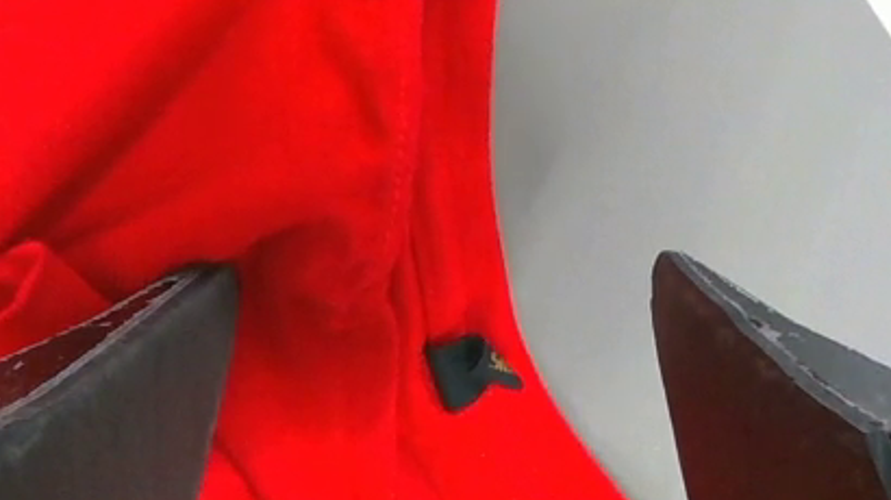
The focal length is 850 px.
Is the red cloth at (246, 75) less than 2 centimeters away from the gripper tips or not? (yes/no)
No.
